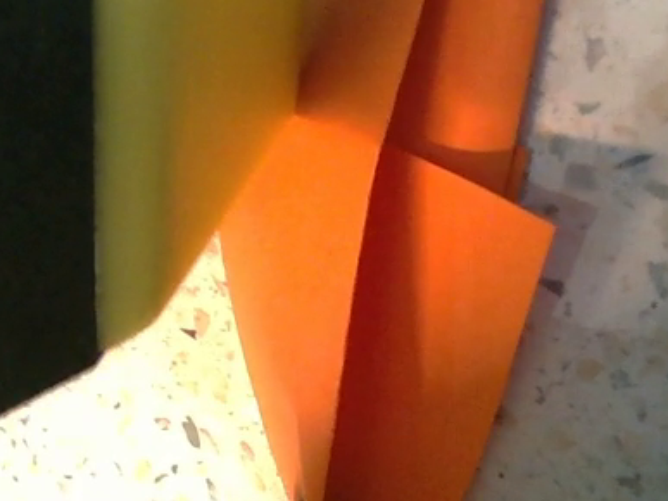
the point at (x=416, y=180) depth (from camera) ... 3 inches
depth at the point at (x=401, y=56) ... 3 inches
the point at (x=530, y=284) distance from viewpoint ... 3 inches
